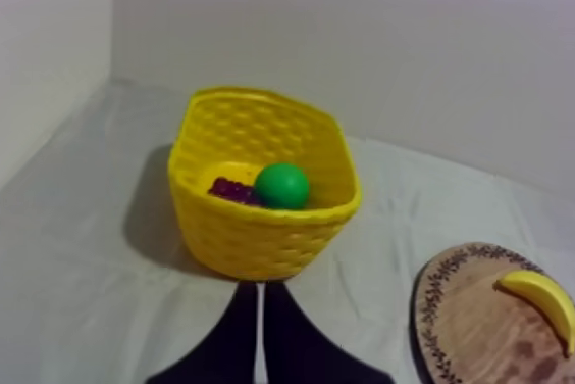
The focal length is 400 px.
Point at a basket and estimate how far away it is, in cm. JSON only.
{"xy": [250, 130], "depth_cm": 53.4}
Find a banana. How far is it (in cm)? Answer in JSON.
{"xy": [526, 283], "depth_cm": 40.4}
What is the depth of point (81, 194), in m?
0.47
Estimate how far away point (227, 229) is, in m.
0.34
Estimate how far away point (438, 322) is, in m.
0.38
